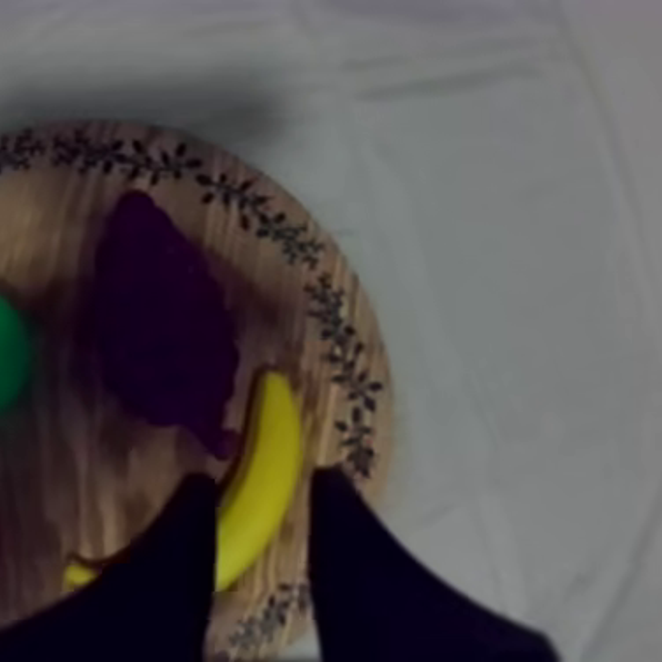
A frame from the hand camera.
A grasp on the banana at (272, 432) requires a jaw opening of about 3 centimetres.
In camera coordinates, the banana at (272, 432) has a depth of 32 centimetres.
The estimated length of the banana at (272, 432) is 10 centimetres.
